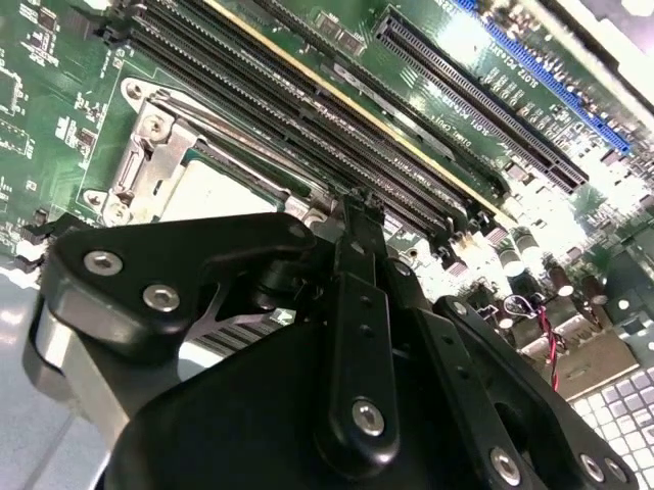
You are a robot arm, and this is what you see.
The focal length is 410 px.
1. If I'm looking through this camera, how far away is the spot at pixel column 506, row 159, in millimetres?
about 147 mm
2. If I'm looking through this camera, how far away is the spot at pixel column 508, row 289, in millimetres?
about 184 mm
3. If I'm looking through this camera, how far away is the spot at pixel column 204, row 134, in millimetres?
about 147 mm
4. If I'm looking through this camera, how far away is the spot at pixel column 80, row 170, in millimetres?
about 166 mm
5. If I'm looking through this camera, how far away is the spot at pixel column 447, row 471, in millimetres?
about 68 mm
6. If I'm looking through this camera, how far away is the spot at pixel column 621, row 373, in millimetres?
about 158 mm
